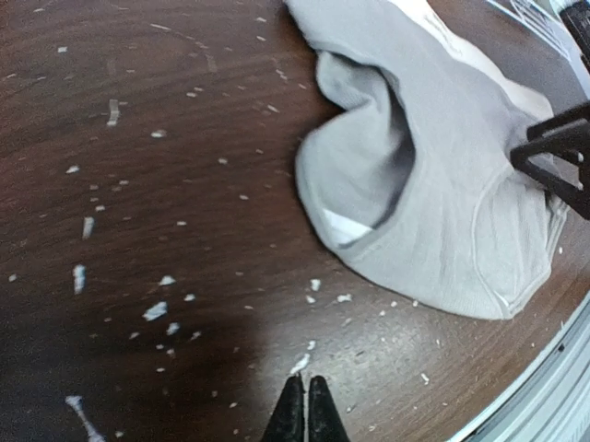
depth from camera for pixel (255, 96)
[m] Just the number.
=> 0.150
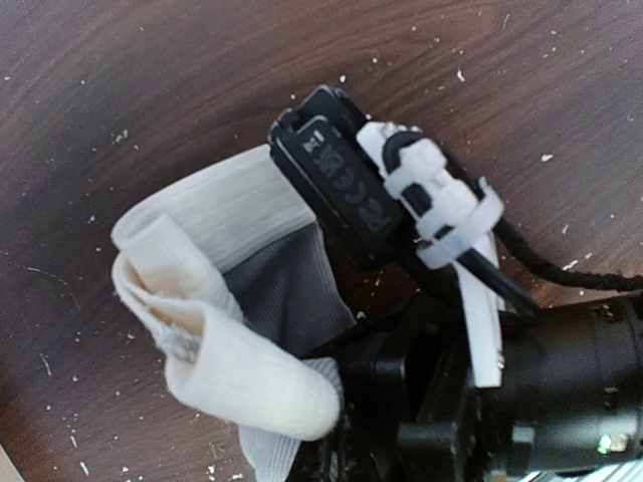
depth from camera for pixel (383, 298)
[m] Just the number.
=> 0.164
